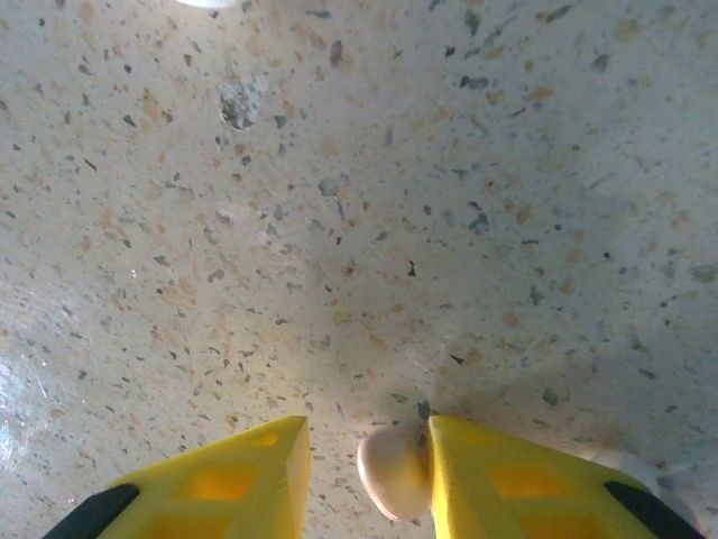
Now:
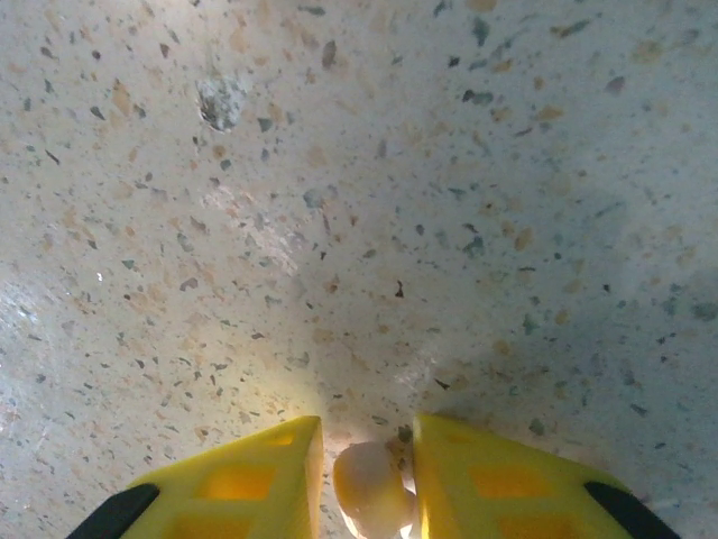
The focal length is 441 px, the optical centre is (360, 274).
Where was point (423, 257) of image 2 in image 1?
[432, 236]
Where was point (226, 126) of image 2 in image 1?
[245, 125]
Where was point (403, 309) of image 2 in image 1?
[416, 287]
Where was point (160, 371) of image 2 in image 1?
[192, 361]
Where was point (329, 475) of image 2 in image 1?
[354, 455]
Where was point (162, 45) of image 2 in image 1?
[185, 55]
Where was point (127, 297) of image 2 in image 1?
[159, 291]
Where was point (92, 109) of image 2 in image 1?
[125, 118]
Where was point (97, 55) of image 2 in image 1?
[128, 69]
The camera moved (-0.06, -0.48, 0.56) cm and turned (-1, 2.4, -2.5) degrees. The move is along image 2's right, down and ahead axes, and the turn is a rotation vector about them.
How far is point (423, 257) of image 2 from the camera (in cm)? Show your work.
Same point in image 1: (432, 236)
Lens distortion: small
With the camera's turn undone = (432, 236) rotated by (1, -2.4, 2.5) degrees = (415, 231)
Parallax in y = 231 − 257 = -26 px
Pixels from centre = 231 − 274 = -43 px
Depth = (focal length × move down − pixels from centre × move ahead) / parallax = (441 × (-0.48) − (-43) × 0.56) / (-26) = (-211.68 − (-24.08)) / (-26) = -187.6 / (-26) = 7.2 cm
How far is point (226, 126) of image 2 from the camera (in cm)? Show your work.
Same point in image 1: (245, 125)
Lens distortion: small
With the camera's turn undone = (245, 125) rotated by (1, -2.4, 2.5) degrees = (231, 109)
Parallax in y = 109 − 126 = -17 px
Pixels from centre = 109 − 274 = -165 px
Depth = (focal length × move down − pixels from centre × move ahead) / parallax = (441 × (-0.48) − (-165) × 0.56) / (-17) = (-211.68 − (-92.4)) / (-17) = -119.28 / (-17) = 7.0 cm
